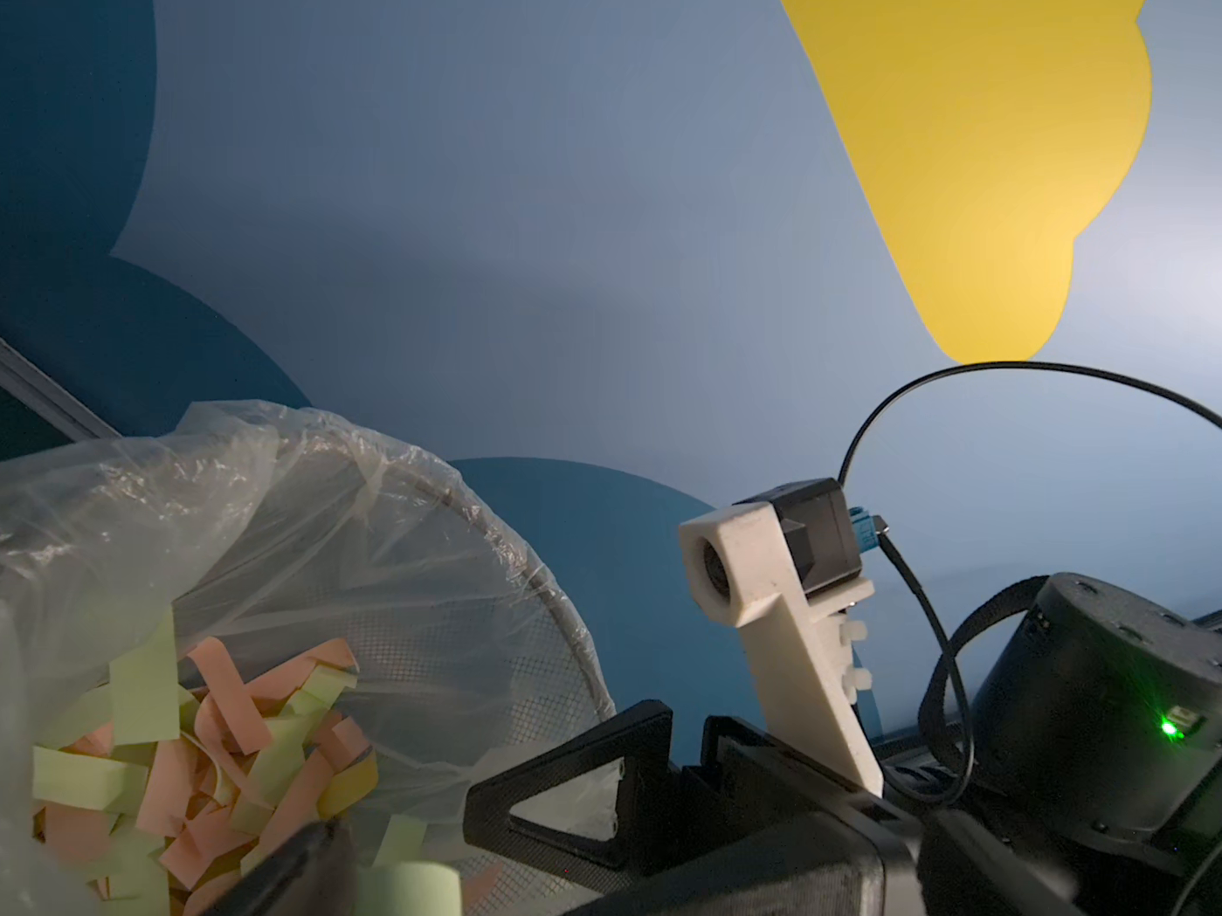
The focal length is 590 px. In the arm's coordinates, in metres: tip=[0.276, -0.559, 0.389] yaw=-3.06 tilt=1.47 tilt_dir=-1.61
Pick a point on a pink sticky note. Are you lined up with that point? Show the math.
Pink sticky note: pixel (212, 660)
Spot straight below the gripper: (449, 896)
Error right in the picture ≈ -0.024 m
Error up in the picture ≈ 0.143 m
Picture right, in the arm's axes = (cos(yaw), sin(yaw)) = (cos(-3.06), sin(-3.06)) = (-0.997, -0.082)
Picture up, in the arm's axes = (-sin(yaw), cos(yaw)) = (0.082, -0.997)
Move = error right × picture right + error up × picture up = -0.024 × (-0.997, -0.082) + 0.143 × (0.082, -0.997) = (0.036, -0.141) m
New position = tip + move = (0.276, -0.559) + (0.036, -0.141) = (0.312, -0.700) m
Distance to move = √(0.036² + (-0.141)²) = 0.146 m
Lined up (within 0.02 m)? 0.146 ≥ 0.02, so no
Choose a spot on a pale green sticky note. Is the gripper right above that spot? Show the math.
Pale green sticky note: pixel (79, 781)
Spot straight below the gripper: (449, 896)
Error right in the picture ≈ -0.039 m
Error up in the picture ≈ 0.082 m
Picture right, in the arm's axes = (cos(yaw), sin(yaw)) = (cos(-3.06), sin(-3.06)) = (-0.997, -0.082)
Picture up, in the arm's axes = (-sin(yaw), cos(yaw)) = (0.082, -0.997)
Move = error right × picture right + error up × picture up = -0.039 × (-0.997, -0.082) + 0.082 × (0.082, -0.997) = (0.046, -0.079) m
New position = tip + move = (0.276, -0.559) + (0.046, -0.079) = (0.322, -0.638) m
Distance to move = √(0.046² + (-0.079)²) = 0.091 m
Lined up (within 0.02 m)? 0.091 ≥ 0.02, so no
